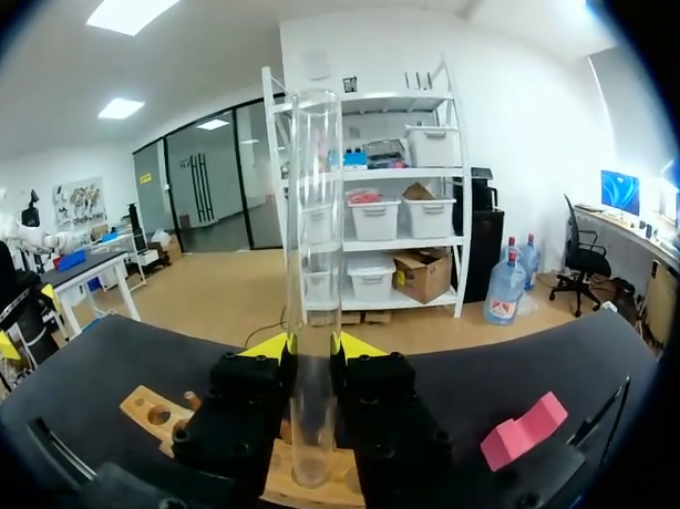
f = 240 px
Question: Give the depth of the test tube located at x=311, y=291 relative to the camera. No need to be exact.
Answer: 9 centimetres

Question: Can you tell how far the spot at x=153, y=91 is from the camera? No need to be exact.
Answer: 196 centimetres

Question: Estimate the real-world distance between the test tube located at x=311, y=291 and the spot at x=247, y=319. No need to be exact.
Answer: 185 centimetres

Question: Find the distance between the spot at x=511, y=343 and the spot at x=233, y=97. No need to be exact.
Answer: 388 centimetres

Question: Checking: how far is the spot at x=233, y=97 from my camera right now? No need to be exact.
Answer: 265 centimetres

